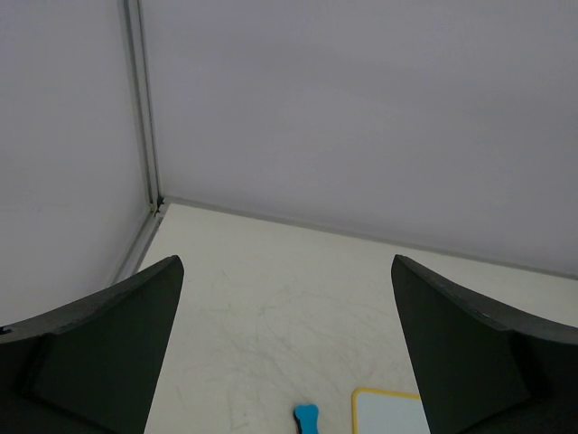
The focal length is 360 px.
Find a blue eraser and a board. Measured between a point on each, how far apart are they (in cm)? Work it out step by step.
Blue eraser: pixel (307, 421), depth ≈ 55.9 cm
Board: pixel (388, 414), depth ≈ 59.8 cm
Offset in the image plane ≈ 14.1 cm
Depth offset = 59.8 - 55.9 = 3.9 cm
Total distance = √(offset in the image plane² + depth offset²) = √(14.1² + 3.9²) = 14.6 cm
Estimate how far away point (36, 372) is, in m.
0.065
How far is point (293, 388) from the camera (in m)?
0.604
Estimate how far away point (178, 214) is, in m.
0.850
